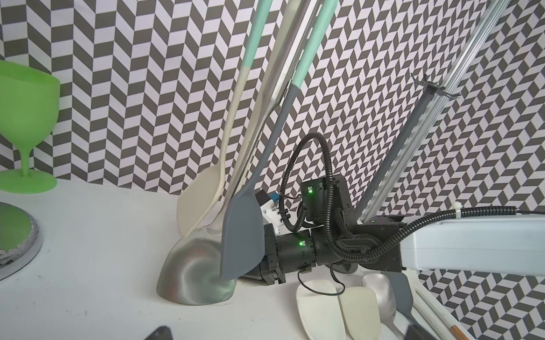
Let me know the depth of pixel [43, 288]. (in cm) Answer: 27.5 cm
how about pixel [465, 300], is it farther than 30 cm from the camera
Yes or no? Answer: Yes
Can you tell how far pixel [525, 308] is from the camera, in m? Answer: 0.513 m
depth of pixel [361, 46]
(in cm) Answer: 60.3 cm
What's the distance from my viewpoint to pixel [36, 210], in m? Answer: 0.371 m
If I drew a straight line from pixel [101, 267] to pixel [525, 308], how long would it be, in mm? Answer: 879 mm
